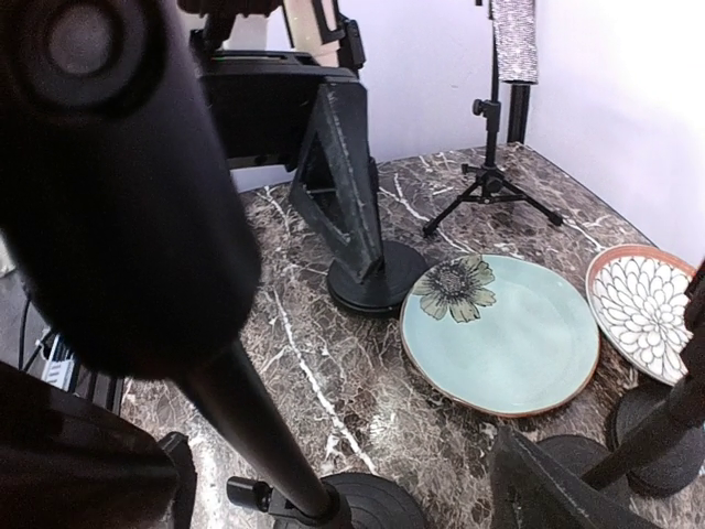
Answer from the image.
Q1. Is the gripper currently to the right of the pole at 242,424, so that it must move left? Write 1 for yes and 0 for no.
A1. 1

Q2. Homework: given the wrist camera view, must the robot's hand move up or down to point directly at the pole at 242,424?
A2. Up.

